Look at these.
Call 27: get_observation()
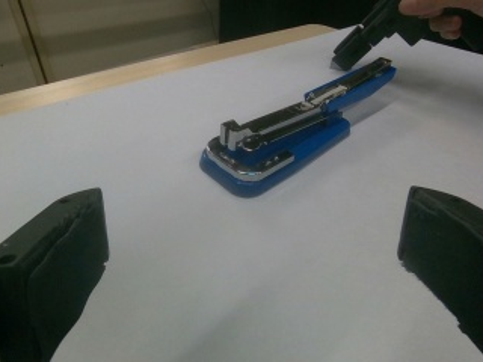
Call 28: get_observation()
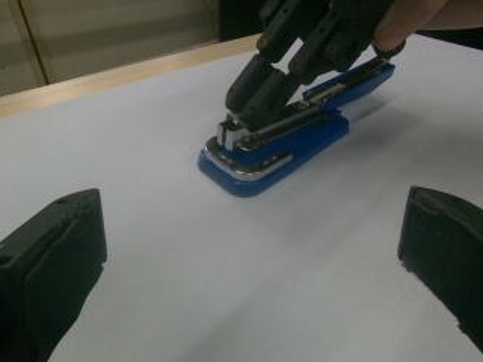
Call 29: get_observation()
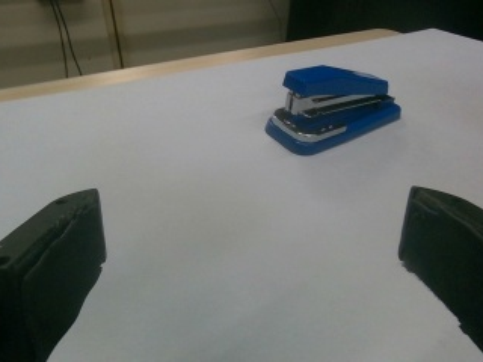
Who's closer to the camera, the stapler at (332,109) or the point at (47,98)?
The stapler at (332,109).
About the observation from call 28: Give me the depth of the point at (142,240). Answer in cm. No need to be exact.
~19cm.
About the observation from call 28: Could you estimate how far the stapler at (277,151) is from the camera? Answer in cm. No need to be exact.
~24cm.
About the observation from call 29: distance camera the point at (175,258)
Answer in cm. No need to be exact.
~19cm.
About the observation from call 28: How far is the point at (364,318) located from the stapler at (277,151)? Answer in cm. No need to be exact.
~12cm.
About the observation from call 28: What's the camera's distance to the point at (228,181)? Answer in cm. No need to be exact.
~22cm.
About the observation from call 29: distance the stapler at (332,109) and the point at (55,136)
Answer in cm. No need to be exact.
~25cm.
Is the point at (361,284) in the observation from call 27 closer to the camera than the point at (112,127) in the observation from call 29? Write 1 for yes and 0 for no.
1
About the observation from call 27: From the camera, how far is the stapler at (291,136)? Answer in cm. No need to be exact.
~25cm.
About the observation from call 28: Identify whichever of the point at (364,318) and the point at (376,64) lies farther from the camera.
The point at (376,64).
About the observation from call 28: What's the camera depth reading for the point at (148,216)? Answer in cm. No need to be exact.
~21cm.
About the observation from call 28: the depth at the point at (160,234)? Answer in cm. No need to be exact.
~19cm.
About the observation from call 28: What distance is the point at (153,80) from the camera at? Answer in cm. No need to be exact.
~35cm.
